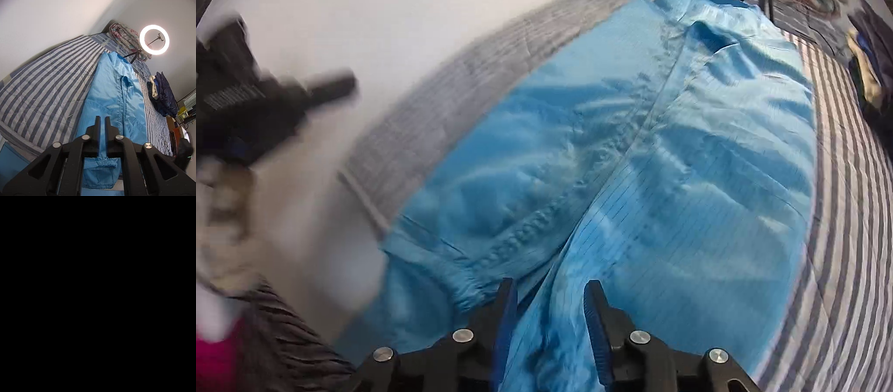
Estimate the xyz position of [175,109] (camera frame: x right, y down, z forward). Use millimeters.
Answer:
(625, 99, 555)

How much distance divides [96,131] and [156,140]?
506 millimetres

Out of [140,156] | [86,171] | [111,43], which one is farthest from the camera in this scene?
[111,43]

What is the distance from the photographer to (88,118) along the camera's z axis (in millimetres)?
250

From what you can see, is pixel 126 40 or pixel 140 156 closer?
pixel 140 156

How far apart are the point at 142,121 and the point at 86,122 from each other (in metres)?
0.301

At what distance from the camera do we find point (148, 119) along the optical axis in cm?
47.8

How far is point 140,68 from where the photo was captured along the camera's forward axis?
3.455 feet

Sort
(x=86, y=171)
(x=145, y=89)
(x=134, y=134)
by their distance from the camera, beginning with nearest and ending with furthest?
(x=86, y=171) → (x=134, y=134) → (x=145, y=89)

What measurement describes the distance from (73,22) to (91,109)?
0.466m

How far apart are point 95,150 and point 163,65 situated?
7.074 feet

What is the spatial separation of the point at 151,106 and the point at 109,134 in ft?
2.165

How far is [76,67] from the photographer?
360 mm

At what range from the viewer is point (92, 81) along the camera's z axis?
36.6cm

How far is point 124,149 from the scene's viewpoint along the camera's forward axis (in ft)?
0.200

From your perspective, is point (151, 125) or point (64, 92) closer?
point (64, 92)

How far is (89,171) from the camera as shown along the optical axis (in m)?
0.171

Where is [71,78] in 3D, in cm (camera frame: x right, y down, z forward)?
(-9.3, -6.6, 31.4)

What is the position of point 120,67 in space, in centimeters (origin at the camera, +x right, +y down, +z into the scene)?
(14.9, -20.9, 59.3)

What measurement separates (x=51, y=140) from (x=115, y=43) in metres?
1.264

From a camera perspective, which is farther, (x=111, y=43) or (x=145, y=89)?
(x=111, y=43)

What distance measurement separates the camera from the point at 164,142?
0.454 metres

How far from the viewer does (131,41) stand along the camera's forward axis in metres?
1.078
